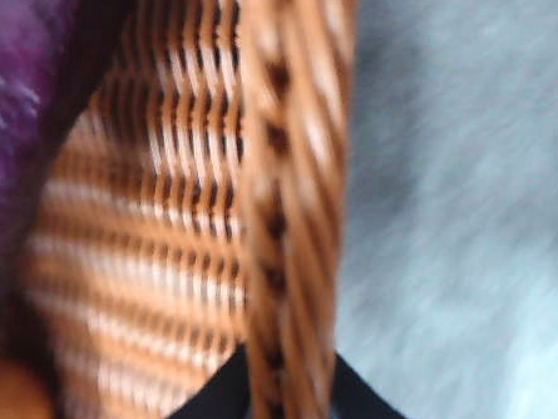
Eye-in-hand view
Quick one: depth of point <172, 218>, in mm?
About 154 mm from the camera.
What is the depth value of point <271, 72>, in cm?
8.1 cm, roughly.
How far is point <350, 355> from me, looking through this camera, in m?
About 0.151 m from the camera.
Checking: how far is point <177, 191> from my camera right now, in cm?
Close to 15.2 cm.
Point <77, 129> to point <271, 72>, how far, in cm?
The distance is about 10.0 cm.
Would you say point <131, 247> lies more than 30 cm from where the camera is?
No
